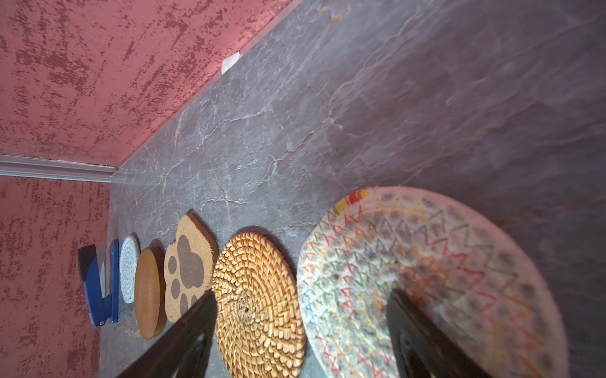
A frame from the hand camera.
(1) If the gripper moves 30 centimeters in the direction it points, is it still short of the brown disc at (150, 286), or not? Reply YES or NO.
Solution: NO.
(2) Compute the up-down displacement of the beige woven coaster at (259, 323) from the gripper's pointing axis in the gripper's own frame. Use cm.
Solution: down by 6
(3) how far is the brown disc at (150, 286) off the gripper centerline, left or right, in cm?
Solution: left by 20
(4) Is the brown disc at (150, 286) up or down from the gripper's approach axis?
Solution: down
